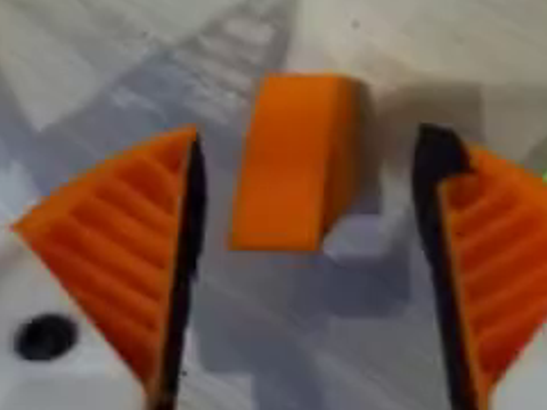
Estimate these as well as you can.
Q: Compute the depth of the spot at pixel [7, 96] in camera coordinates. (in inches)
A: 10.8
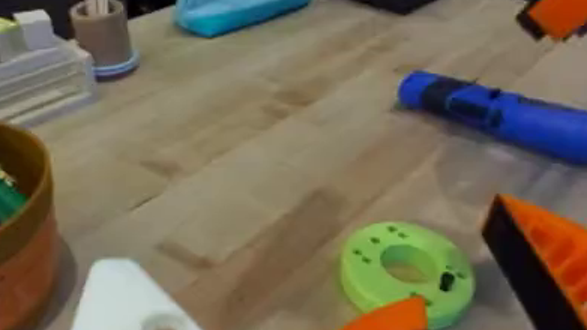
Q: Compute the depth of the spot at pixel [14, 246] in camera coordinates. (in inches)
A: 10.6
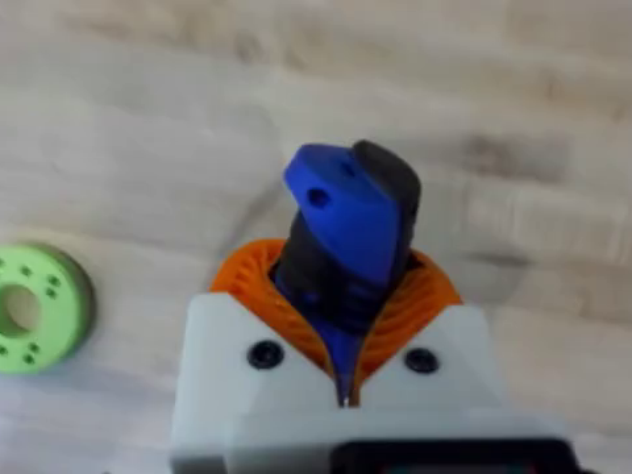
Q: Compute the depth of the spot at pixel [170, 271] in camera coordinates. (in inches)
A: 13.9
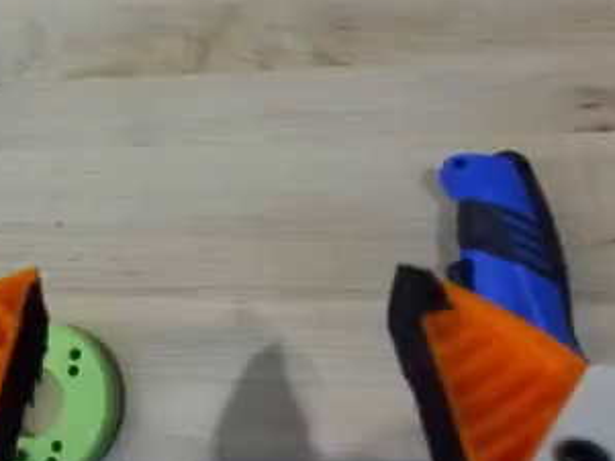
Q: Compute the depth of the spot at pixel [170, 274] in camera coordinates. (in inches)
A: 16.2
